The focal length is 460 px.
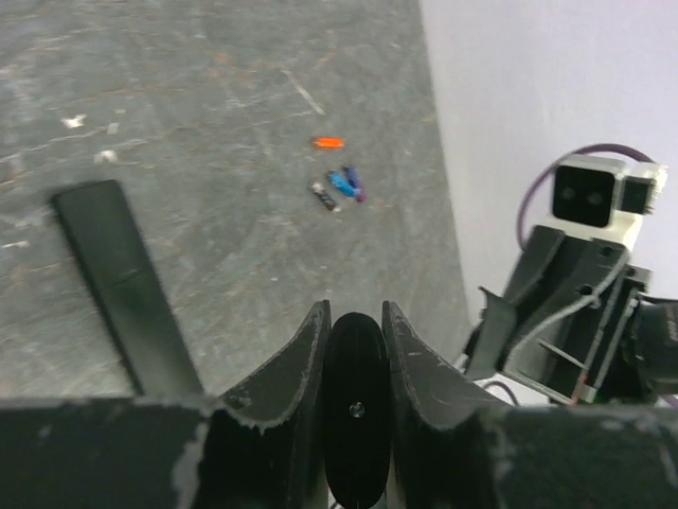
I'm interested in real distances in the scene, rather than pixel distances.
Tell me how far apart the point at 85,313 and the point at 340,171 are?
297mm

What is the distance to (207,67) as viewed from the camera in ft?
1.149

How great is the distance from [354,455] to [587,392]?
0.224 m

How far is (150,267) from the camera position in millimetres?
286

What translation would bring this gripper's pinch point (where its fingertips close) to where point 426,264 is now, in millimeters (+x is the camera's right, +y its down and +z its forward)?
(120, -5, 508)

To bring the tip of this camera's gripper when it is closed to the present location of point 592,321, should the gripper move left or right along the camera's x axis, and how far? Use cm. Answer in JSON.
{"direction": "right", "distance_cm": 14.3}

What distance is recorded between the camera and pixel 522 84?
2.320ft

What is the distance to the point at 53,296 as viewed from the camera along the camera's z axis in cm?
24.9

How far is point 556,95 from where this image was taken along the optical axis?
0.686m

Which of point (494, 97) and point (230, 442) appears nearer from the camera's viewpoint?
point (230, 442)

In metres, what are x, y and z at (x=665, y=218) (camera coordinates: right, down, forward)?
(0.481, -0.052, 0.642)

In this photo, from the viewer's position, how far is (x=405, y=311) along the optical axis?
58.7cm

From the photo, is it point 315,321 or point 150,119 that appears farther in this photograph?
point 150,119

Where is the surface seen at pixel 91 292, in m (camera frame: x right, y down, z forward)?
(-0.139, 0.021, 0.264)

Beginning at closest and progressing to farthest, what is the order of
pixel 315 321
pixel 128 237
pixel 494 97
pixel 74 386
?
1. pixel 315 321
2. pixel 74 386
3. pixel 128 237
4. pixel 494 97

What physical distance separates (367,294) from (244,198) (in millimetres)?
200

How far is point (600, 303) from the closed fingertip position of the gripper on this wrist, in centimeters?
18.6

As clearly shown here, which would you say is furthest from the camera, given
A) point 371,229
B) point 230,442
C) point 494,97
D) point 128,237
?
point 494,97

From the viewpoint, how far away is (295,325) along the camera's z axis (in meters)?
0.407

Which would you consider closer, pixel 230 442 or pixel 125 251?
pixel 230 442

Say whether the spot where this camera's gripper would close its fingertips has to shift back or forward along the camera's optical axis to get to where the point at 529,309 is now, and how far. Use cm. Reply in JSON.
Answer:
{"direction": "forward", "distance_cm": 10.6}

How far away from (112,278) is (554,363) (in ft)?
0.847

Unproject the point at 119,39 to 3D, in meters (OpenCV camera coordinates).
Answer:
(-0.138, -0.135, 0.293)

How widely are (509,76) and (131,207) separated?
0.637 metres

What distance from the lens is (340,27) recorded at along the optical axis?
0.518m

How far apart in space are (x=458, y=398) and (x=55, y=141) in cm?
26.6

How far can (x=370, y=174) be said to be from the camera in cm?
54.4
